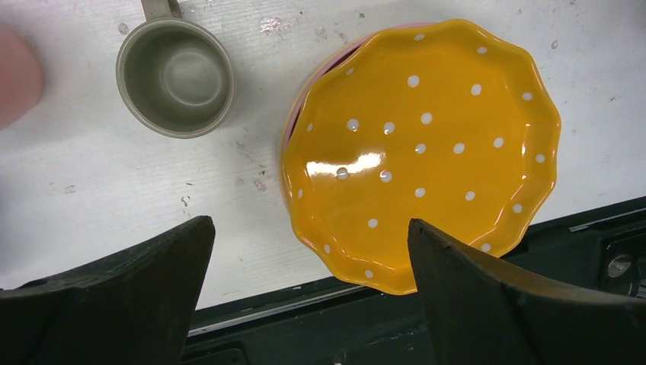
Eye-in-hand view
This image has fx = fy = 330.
Query: x, y, z in meters of the grey-green cup relative to the camera (x right, y down, z forward)?
Result: (-0.102, -0.074, 0.230)
